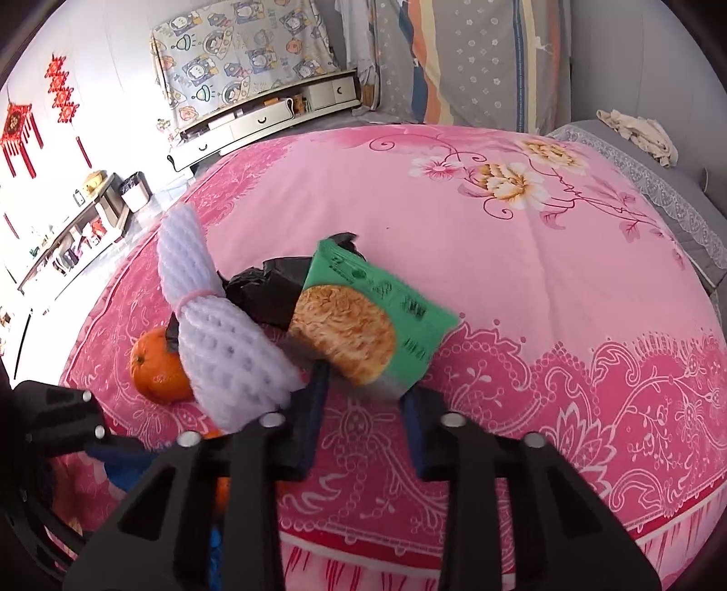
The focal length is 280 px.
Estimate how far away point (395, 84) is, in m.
1.856
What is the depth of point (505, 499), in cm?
9.0
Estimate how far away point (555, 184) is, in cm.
23.2
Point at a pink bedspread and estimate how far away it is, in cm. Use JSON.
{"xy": [586, 337], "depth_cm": 13.0}
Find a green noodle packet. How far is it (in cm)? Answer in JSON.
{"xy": [420, 325], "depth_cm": 10.5}
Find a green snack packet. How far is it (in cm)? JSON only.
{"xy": [354, 313], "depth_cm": 10.7}
